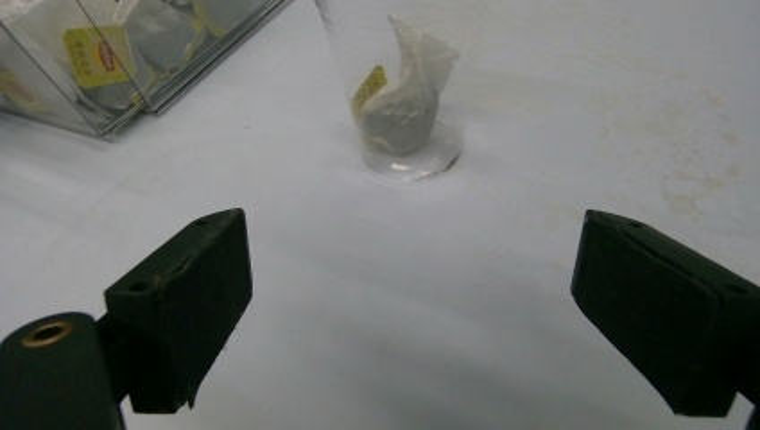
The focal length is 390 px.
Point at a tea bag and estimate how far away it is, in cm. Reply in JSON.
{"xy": [400, 111], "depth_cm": 16.6}
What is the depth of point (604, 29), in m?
0.237
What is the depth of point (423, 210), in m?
0.166
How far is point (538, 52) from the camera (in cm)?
23.0
